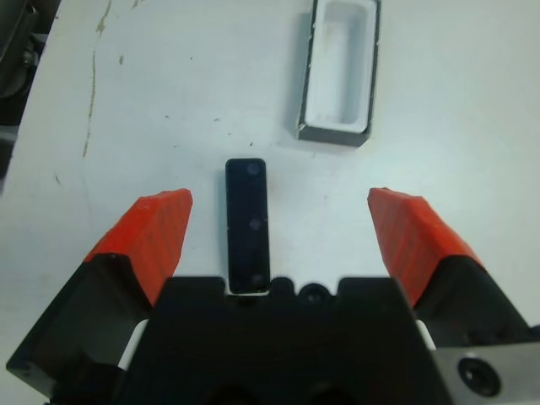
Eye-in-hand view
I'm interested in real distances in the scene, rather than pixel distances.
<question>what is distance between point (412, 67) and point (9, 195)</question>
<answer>31 centimetres</answer>
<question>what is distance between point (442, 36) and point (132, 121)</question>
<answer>25 centimetres</answer>
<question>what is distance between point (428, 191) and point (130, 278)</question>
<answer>20 centimetres</answer>
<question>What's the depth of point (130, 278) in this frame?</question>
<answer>7 centimetres</answer>
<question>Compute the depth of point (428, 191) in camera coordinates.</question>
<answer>19 centimetres</answer>
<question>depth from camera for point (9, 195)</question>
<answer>17 centimetres</answer>
